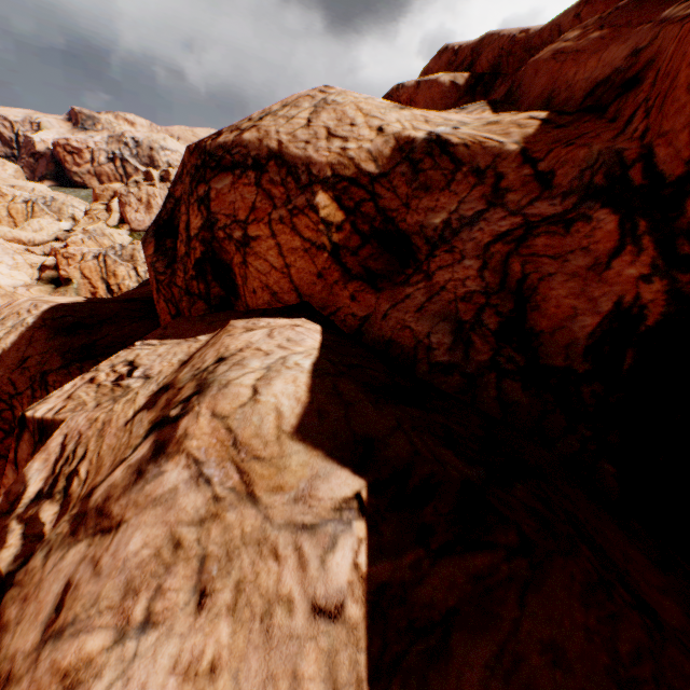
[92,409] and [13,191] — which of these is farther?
[13,191]

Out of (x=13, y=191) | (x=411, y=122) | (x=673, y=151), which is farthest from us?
(x=13, y=191)

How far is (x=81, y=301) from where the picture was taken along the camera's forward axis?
18.2m

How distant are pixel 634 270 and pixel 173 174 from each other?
213ft

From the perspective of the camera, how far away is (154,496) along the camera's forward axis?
478 centimetres

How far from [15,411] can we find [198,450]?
1368 centimetres

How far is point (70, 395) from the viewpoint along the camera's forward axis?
8.10 metres

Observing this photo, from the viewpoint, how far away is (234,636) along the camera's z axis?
11.8 ft

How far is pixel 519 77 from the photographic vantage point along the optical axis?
1341 centimetres

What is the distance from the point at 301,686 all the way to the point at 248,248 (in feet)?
30.6

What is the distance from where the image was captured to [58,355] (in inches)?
554

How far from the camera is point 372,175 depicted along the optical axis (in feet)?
29.8

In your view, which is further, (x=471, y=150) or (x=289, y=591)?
(x=471, y=150)

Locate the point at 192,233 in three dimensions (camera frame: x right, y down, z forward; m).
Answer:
(-4.84, -3.54, 10.95)

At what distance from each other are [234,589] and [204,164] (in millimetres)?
11265

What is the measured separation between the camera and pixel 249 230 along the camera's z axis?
386 inches

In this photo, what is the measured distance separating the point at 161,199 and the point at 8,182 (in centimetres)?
5185

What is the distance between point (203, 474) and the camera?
4.93 m

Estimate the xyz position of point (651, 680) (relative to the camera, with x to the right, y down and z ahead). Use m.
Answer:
(2.91, 3.19, 3.27)

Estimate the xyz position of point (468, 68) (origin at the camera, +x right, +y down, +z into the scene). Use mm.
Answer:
(6843, -15330, 19125)

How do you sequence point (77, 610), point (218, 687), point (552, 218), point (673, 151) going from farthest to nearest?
point (552, 218), point (673, 151), point (77, 610), point (218, 687)

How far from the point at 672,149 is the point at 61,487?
11.6m

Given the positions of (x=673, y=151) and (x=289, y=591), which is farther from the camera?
(x=673, y=151)
